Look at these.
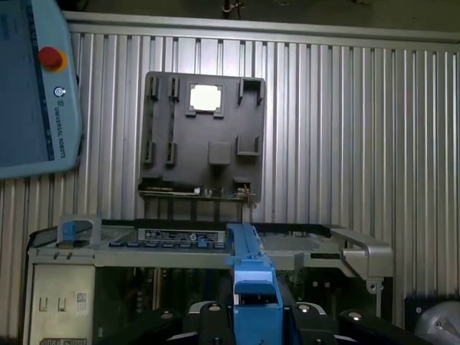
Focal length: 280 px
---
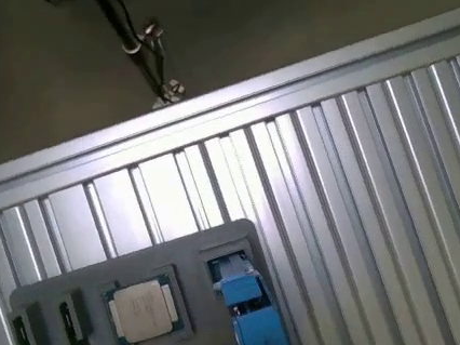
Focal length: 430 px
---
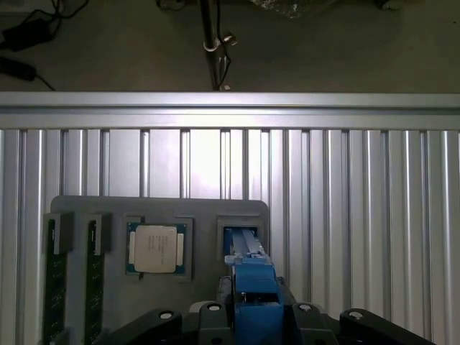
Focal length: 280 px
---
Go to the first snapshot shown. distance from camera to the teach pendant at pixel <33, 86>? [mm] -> 442
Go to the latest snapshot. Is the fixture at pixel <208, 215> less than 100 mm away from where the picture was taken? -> no
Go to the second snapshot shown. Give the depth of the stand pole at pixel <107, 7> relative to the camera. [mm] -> 408
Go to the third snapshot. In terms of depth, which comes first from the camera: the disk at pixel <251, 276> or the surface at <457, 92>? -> disk at pixel <251, 276>
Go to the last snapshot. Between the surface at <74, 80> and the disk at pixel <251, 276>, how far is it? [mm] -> 1239
